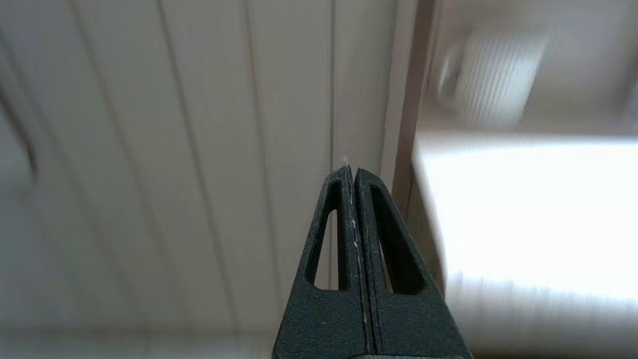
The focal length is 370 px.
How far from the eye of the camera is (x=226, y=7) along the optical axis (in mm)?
460

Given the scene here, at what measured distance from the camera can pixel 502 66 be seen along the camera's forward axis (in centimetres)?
45.7

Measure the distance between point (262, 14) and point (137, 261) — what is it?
1.798ft

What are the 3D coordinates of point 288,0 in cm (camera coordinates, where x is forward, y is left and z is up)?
(45.3, 3.8, 21.8)

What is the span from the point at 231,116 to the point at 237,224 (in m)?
0.22

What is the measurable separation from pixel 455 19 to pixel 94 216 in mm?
669

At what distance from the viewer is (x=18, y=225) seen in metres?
0.67

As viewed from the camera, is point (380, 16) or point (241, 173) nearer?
point (380, 16)

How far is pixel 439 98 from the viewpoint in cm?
50.2

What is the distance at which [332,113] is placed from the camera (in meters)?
0.54

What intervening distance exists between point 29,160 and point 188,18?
36.2 cm

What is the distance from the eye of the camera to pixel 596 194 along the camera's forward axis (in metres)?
0.36

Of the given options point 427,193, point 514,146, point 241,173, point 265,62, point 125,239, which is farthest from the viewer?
point 125,239

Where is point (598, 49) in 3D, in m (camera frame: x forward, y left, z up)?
(0.493, -0.376, 0.175)

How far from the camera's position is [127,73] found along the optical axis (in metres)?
0.51

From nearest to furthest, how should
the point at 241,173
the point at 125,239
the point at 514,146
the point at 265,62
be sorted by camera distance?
the point at 514,146 → the point at 265,62 → the point at 241,173 → the point at 125,239

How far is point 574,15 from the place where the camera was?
47.5 centimetres

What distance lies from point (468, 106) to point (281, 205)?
1.118 feet

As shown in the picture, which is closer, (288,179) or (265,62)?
(265,62)

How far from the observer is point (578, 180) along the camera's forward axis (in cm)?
37.4

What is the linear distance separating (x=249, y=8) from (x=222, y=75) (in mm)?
97

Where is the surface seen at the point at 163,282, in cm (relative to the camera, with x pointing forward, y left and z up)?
(76.9, 33.2, -21.9)
